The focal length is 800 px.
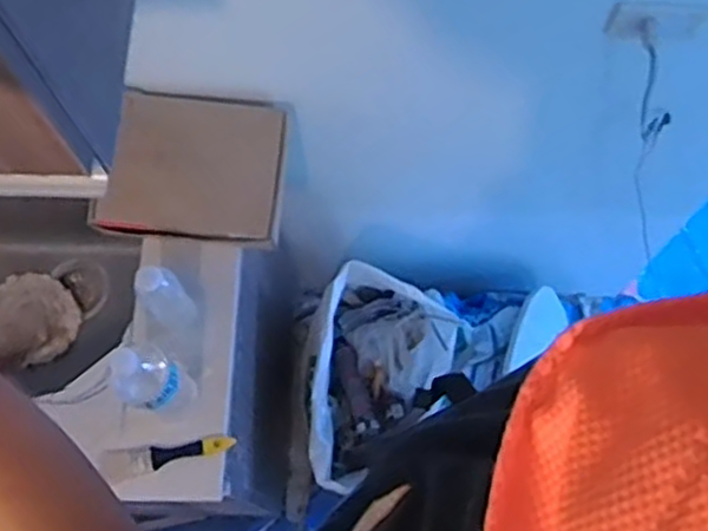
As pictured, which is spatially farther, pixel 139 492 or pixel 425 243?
pixel 425 243

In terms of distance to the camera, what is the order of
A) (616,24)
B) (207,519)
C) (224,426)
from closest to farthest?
(616,24) → (224,426) → (207,519)

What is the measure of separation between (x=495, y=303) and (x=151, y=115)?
1.076 meters

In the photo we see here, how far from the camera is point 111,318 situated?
147.3 centimetres

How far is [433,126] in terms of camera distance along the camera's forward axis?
5.666 feet

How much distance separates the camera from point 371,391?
62.07 inches

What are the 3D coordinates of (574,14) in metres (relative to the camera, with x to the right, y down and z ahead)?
(0.408, -0.465, 1.473)

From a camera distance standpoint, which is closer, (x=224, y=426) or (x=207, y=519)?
(x=224, y=426)

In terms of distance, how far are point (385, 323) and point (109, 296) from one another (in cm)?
51.3

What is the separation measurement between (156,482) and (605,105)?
1.118m

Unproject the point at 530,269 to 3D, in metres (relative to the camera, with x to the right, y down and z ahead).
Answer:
(0.441, 0.010, 1.990)

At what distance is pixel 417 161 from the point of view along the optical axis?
5.871 feet

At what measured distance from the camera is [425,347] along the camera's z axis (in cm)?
145.7

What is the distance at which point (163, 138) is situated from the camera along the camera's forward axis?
1.236m

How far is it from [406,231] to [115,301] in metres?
0.719

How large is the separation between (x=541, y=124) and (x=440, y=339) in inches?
21.26

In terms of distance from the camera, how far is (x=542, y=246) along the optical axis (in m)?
1.939

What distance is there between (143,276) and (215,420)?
24.7 centimetres

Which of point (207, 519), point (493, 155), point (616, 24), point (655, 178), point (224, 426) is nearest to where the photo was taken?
point (616, 24)

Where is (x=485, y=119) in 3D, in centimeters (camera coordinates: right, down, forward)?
(28.0, -31.0, 169.9)

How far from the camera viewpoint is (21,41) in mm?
486

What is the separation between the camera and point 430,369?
4.779ft

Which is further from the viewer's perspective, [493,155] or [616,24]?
[493,155]
